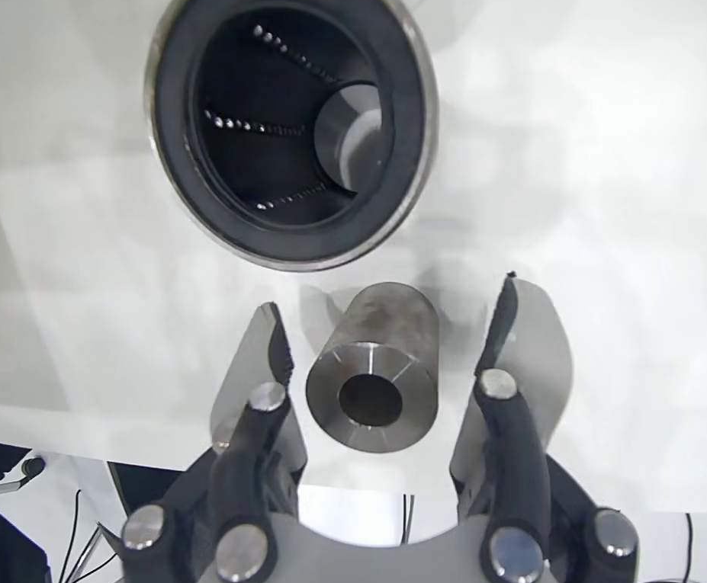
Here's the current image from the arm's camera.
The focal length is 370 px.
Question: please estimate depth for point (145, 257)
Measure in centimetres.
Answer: The depth is 16.3cm.

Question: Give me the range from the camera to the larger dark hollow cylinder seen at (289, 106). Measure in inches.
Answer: Estimated at 4.2in.

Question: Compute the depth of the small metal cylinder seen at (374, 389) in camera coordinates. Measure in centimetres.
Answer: Its depth is about 10.1cm.

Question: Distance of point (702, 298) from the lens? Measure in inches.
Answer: About 4.4in from the camera.

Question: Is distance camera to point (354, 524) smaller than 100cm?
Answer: yes

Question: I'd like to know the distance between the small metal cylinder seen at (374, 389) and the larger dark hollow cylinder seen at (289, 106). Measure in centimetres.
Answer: It's about 8.4cm.

